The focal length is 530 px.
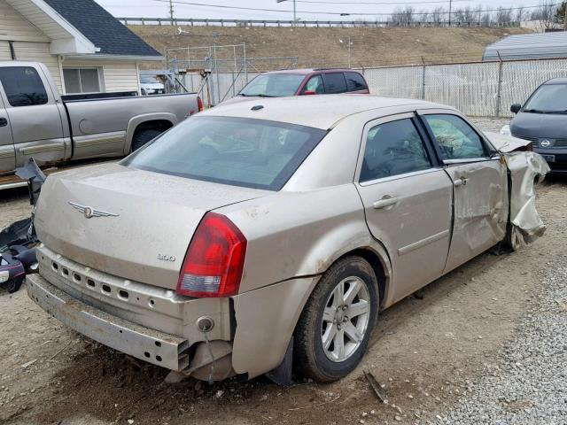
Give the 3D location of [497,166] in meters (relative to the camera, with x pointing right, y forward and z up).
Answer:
(1.90, 4.73, 0.40)

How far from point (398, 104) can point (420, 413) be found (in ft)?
7.15

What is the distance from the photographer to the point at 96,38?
635 inches

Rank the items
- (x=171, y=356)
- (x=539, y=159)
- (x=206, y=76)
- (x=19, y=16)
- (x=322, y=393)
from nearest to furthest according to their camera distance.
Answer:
(x=171, y=356) → (x=322, y=393) → (x=539, y=159) → (x=19, y=16) → (x=206, y=76)

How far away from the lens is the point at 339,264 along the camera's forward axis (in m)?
3.06

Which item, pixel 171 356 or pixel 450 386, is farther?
pixel 450 386

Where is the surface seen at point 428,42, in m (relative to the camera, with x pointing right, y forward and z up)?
(18.98, 69.94, 22.35)

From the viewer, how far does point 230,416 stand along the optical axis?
2.90 meters

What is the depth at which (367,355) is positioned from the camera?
3.56m

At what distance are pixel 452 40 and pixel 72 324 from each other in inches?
3000

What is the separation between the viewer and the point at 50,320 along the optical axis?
405cm

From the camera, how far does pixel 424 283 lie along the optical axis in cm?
403

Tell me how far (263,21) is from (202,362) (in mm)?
73655

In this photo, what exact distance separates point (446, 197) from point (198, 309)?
2.24 meters

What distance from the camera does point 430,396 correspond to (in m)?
3.12

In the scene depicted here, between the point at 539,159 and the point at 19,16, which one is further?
the point at 19,16

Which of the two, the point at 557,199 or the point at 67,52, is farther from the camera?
the point at 67,52

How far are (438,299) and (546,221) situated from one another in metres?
3.03

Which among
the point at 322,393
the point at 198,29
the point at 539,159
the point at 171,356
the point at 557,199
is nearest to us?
the point at 171,356

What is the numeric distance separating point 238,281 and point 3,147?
6453 mm

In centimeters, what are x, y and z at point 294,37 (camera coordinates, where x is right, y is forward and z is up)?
(144, 6925, 2270)

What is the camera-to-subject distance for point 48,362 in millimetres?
3459

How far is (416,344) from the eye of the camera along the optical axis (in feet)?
12.2
